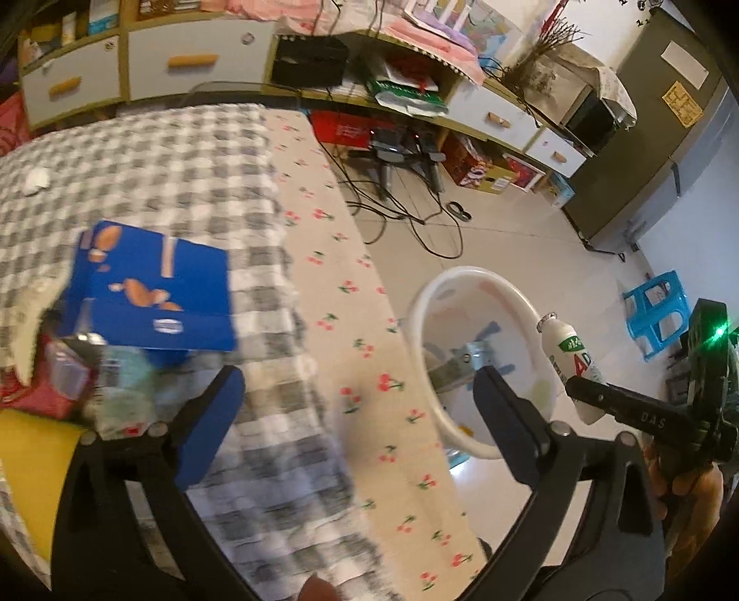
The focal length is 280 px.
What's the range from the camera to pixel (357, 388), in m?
Approx. 0.176 m.

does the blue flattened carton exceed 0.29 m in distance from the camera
No.

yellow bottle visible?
No.

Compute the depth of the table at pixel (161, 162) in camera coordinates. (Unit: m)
Approx. 0.206 m.

